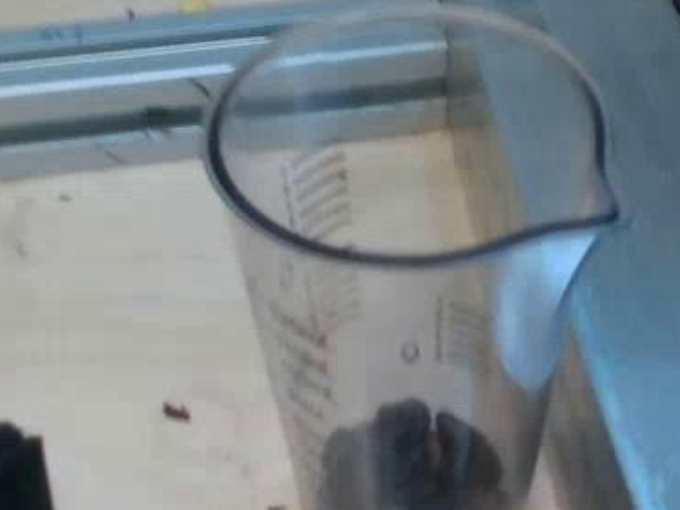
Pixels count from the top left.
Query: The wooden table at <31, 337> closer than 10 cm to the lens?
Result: No.
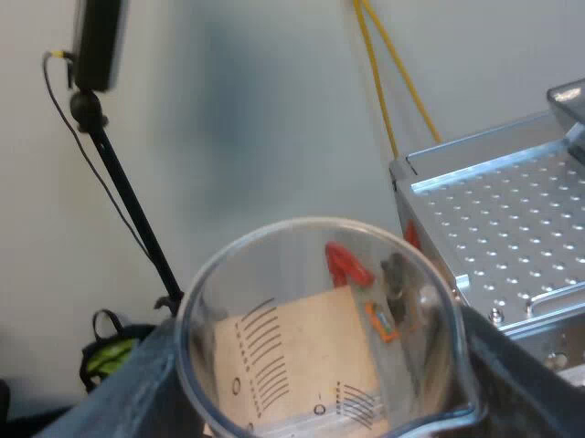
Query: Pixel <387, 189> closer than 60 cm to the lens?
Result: No.
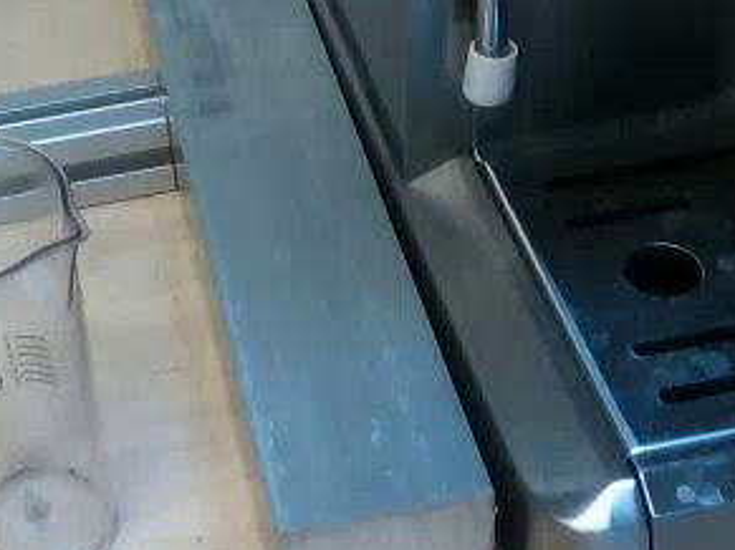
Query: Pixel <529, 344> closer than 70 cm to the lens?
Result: Yes.
